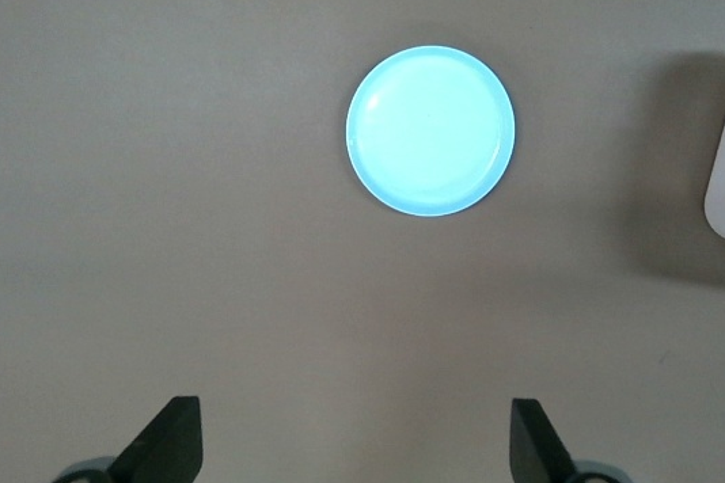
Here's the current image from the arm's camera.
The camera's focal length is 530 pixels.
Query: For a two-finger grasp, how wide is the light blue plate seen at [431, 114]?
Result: ~18.5 cm
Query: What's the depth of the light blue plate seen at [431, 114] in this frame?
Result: ~58.8 cm
